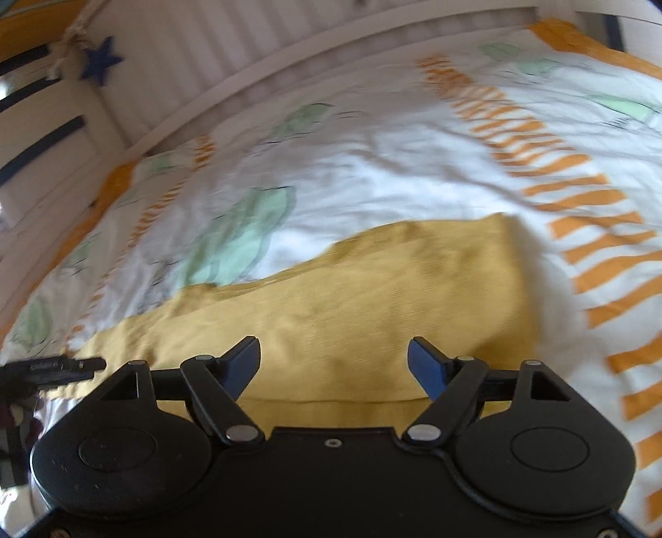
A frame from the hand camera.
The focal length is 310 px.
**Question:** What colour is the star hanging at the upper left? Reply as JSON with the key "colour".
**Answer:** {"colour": "blue"}

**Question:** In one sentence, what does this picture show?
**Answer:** A black gripper with blue-padded fingers is in front of a mustard-yellow cloth lying on a white bedcover with orange stripes and green shapes.

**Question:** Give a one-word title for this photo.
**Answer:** Bedding

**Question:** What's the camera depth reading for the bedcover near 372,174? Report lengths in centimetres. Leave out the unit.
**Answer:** 36.5

